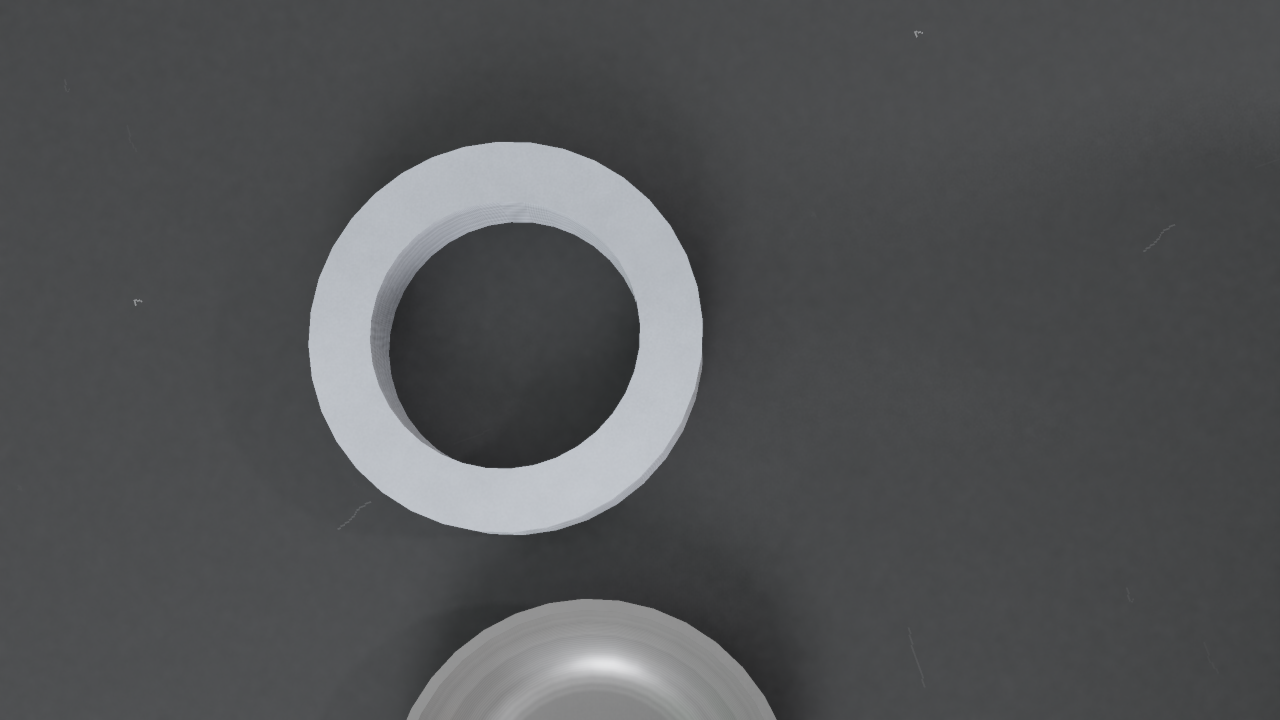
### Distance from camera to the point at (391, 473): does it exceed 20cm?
yes

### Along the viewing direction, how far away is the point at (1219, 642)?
39.8cm

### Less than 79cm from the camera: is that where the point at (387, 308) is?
yes

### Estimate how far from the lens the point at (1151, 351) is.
41.1cm

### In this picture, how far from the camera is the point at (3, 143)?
43.8cm

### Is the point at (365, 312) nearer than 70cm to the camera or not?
yes

